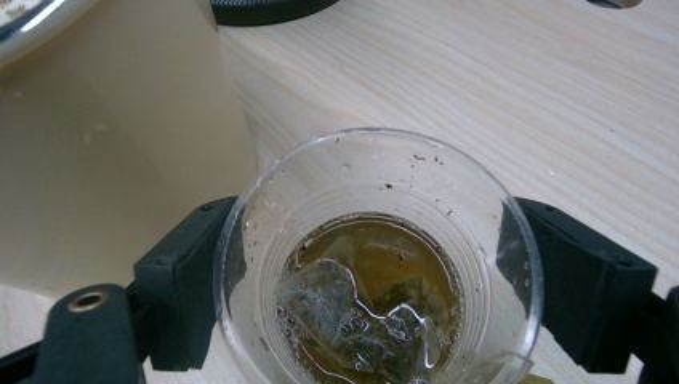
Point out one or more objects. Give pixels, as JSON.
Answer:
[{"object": "clear plastic cup", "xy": [377, 258]}, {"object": "soggy tea bag", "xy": [353, 312]}]

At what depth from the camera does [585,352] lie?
0.221 ft

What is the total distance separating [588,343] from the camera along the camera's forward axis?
0.07 m

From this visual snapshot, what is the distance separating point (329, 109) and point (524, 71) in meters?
0.14

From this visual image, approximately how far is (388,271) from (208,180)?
0.292ft

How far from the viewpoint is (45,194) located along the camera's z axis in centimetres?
9.1

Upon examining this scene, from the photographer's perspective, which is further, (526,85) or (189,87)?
(526,85)

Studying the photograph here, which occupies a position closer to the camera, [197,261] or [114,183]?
[197,261]

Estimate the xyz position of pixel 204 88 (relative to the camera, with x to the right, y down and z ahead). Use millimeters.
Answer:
(-51, -39, 130)

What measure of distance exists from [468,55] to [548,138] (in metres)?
0.09

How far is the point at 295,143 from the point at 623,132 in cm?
19.8

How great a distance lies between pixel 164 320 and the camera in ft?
0.21

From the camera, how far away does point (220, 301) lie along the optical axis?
75mm

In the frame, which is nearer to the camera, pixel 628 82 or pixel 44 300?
pixel 44 300

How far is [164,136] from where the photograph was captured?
112 mm

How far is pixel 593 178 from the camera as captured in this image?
19.1 cm

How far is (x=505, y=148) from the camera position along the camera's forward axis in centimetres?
20.4

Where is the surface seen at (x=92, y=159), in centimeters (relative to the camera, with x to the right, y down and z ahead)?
(-6.5, -0.9, 9.1)
